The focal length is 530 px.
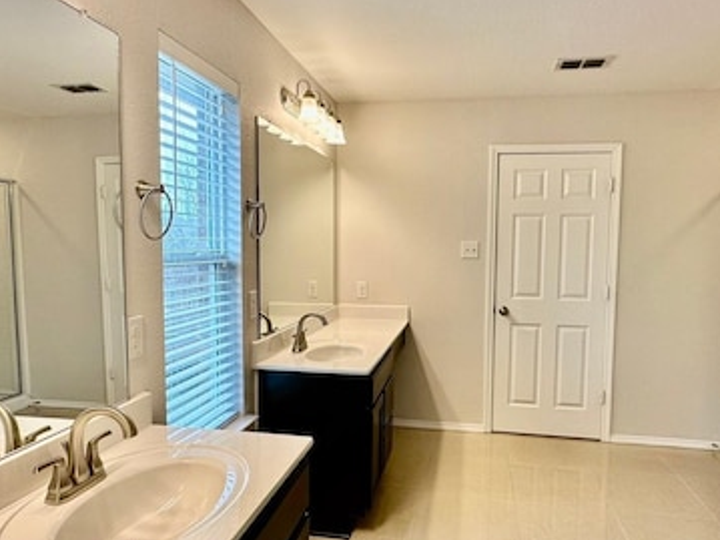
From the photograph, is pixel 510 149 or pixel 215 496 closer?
pixel 215 496

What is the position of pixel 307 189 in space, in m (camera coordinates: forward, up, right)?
(3.30, 0.49, -0.31)

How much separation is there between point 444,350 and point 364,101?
1.89m

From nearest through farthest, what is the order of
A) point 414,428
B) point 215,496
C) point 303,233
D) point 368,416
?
1. point 215,496
2. point 368,416
3. point 303,233
4. point 414,428

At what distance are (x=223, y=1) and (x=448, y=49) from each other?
3.89 ft

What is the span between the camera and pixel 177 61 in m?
1.83

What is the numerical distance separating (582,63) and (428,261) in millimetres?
1590

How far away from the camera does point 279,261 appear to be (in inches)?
111

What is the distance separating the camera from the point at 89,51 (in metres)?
1.44

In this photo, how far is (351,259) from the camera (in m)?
3.91

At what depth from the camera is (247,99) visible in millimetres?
2400

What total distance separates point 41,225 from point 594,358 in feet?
11.2

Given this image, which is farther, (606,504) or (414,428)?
(414,428)

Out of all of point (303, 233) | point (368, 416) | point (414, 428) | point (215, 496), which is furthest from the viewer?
point (414, 428)

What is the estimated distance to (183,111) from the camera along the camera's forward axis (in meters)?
1.92

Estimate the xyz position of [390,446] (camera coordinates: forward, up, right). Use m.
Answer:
(3.16, -1.07, 0.19)

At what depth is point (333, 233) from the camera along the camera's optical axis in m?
3.82

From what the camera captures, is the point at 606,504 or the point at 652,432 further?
the point at 652,432

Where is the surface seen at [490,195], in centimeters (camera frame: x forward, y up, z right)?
(368, 52, 93)

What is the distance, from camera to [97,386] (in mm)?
1480

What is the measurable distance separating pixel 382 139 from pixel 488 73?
94 cm

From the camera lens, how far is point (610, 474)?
10.2 ft

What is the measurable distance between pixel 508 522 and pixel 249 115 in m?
2.30
